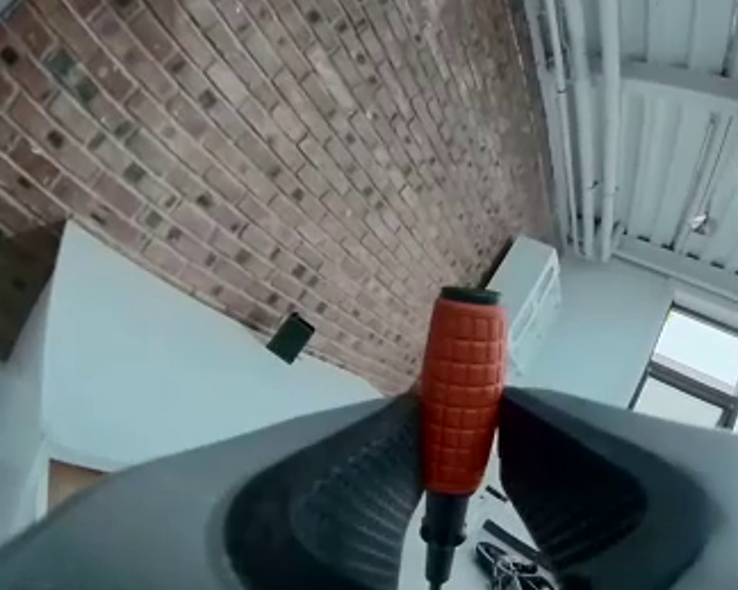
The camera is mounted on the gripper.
At what distance from the camera does the screwdriver at (458, 377) appear? Roughly is fine.

About 0.1 metres from the camera.

Which of the surface at (720, 126) and the surface at (597, 329) is the camera farther from?

It's the surface at (597, 329).

Measure the straight-line distance from the surface at (597, 329) to the screwdriver at (458, 377). Roughly is fine.

About 3.2 metres.

Can you tell me which is farther away, the surface at (458, 69) or the surface at (597, 363)?

The more distant is the surface at (597, 363).

